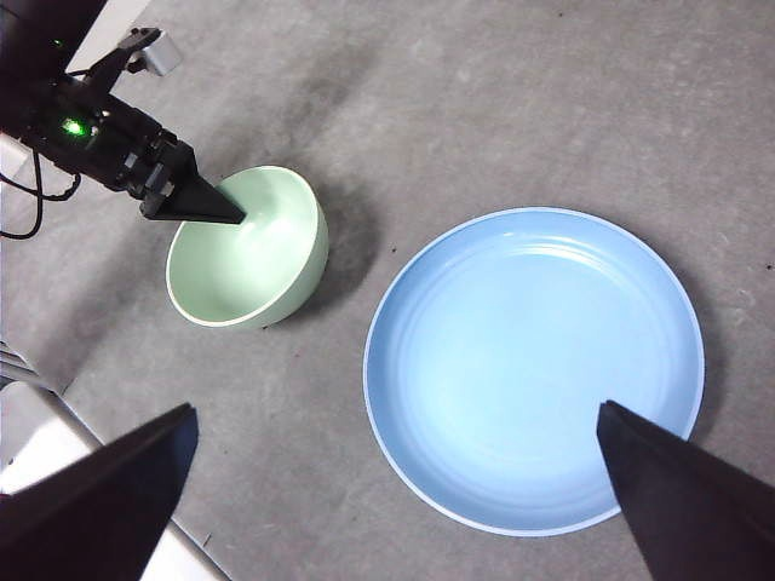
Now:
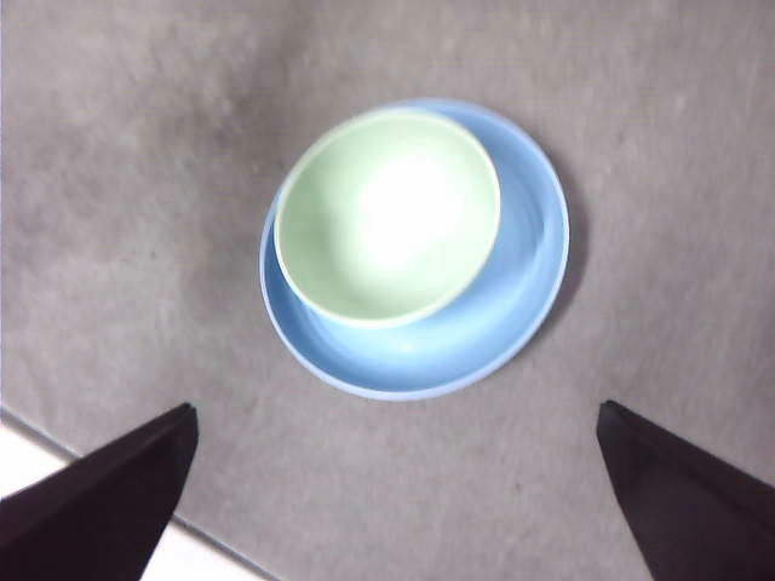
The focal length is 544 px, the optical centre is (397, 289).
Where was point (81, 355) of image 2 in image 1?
hidden
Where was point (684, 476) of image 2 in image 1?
on the gripper
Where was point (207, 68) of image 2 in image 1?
[336, 151]
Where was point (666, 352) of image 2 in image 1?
out of view
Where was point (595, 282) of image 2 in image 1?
[728, 431]
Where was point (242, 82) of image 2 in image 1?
[367, 168]
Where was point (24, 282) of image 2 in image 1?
[149, 336]
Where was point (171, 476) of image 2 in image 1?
on the gripper
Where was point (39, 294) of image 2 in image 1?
[159, 350]
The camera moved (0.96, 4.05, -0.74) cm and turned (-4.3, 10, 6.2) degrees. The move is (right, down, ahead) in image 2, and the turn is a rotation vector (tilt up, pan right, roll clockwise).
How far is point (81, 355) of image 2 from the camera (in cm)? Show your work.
In image 1: hidden, so can't triangulate
Depth by eye ≈ 41.5 cm
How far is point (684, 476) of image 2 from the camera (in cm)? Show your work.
In image 1: it moves with the camera, so can't triangulate
Depth by eye ≈ 8.9 cm
